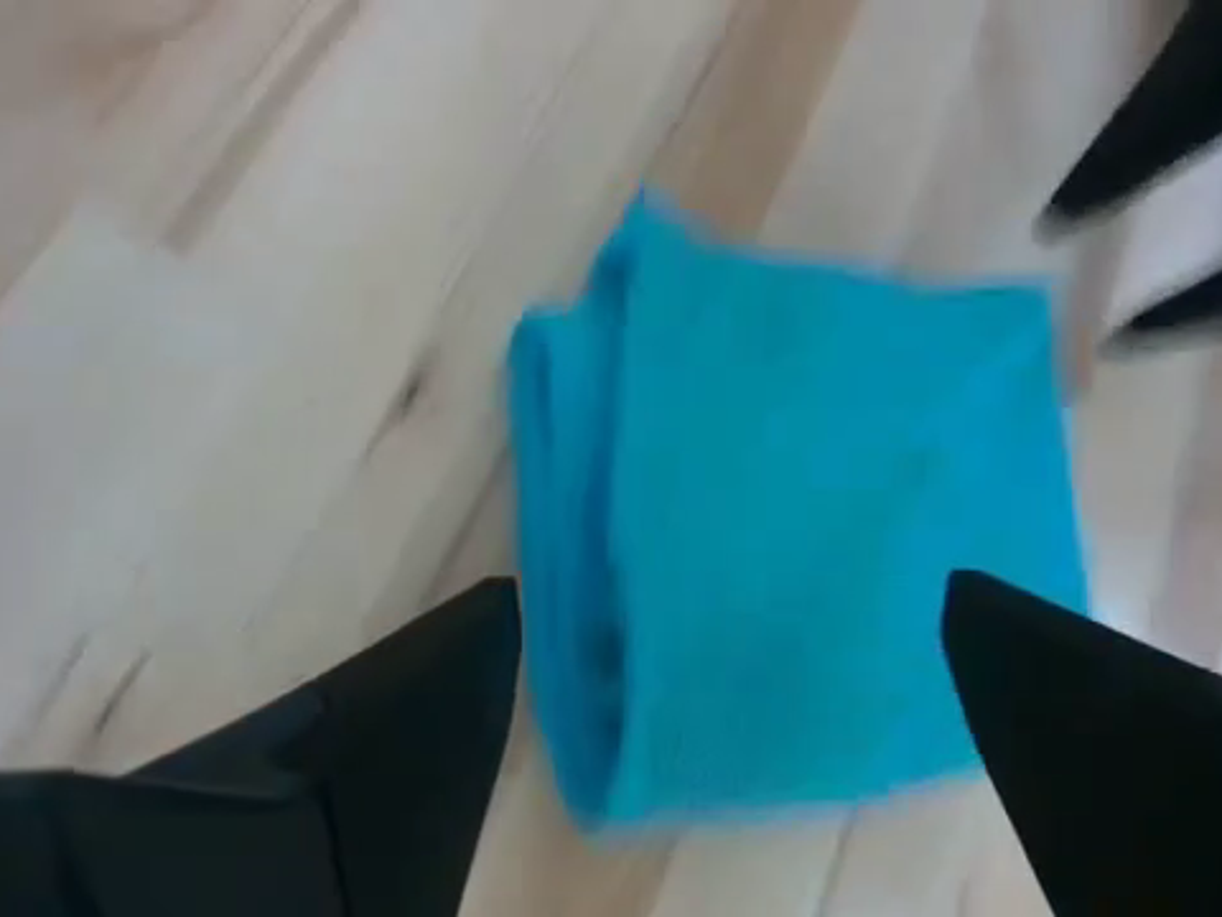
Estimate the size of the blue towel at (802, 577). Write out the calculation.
True size ≈ 13.2 cm
Edges: (777, 258), (820, 801)
Size in pixels = √((820 − 777)² + (801 − 258)²) = 545 px
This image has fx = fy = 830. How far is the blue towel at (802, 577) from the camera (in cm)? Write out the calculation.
Depth = focal length × true size ÷ size in pixels = 830 × 13.2 ÷ 545 = 20.1 cm
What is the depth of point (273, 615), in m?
0.163
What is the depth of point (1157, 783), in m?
0.068
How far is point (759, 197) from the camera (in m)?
0.228
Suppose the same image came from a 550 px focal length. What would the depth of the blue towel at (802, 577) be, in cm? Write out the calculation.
Depth = focal length × true size ÷ size in pixels = 550 × 13.2 ÷ 545 = 13.3 cm
